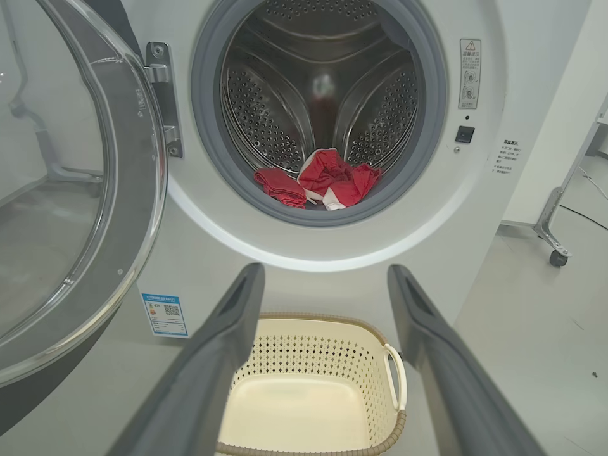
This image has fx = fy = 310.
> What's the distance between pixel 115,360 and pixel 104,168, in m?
0.448 m
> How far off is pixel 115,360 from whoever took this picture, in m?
0.605 m
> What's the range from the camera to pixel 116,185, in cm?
32.6 cm
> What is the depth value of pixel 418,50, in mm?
344 mm
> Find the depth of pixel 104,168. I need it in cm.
31.8 cm
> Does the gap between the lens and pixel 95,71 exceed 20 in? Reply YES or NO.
NO
